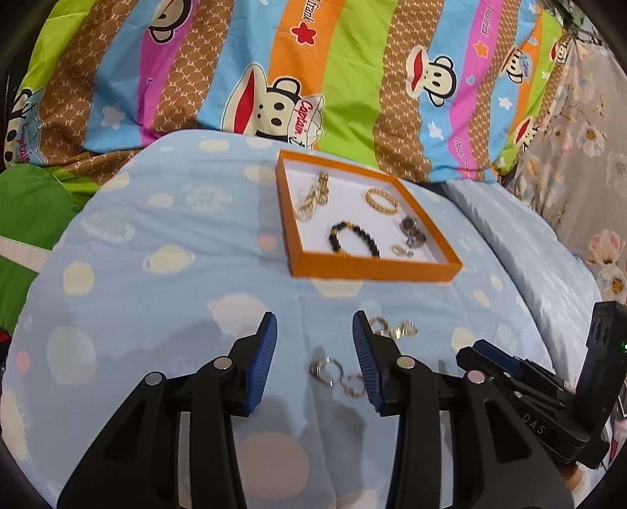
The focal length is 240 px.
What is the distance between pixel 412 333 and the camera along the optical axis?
0.201 m

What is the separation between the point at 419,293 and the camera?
24.0 centimetres

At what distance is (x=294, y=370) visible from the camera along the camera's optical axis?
0.150m

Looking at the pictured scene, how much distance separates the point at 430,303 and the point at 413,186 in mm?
336

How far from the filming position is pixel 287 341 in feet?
0.538

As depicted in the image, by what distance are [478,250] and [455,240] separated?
6.8 cm

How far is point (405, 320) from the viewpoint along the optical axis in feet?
0.683

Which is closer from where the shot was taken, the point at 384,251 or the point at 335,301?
the point at 335,301

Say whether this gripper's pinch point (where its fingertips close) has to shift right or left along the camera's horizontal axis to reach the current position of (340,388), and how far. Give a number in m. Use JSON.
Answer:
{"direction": "right", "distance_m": 0.019}

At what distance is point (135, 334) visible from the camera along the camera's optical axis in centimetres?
12.5

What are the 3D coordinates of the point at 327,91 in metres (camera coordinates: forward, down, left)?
(0.447, -0.361, -0.030)

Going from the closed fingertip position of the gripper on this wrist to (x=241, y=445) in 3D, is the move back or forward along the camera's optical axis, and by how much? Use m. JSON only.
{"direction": "back", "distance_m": 0.027}

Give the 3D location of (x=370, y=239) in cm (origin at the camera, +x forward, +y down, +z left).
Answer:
(27.1, -1.7, -6.5)

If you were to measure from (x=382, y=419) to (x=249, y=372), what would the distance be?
0.124 m

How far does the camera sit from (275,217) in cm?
25.6

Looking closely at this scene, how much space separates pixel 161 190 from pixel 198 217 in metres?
0.069

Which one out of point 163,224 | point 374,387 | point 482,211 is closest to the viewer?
point 374,387

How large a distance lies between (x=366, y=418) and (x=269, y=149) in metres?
0.396

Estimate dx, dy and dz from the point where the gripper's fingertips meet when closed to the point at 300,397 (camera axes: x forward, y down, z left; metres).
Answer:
(0.007, 0.059, 0.008)

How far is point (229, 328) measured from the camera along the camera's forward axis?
0.156 m

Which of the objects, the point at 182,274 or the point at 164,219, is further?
the point at 164,219

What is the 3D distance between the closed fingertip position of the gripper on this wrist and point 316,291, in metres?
0.073

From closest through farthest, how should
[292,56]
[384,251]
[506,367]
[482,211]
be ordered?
[506,367]
[384,251]
[292,56]
[482,211]

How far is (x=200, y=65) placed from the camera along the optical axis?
14.47 inches

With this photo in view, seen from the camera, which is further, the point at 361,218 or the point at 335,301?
the point at 361,218

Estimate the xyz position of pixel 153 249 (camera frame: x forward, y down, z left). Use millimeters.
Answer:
(175, -4, 139)

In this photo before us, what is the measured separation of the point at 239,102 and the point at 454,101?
2.111 ft
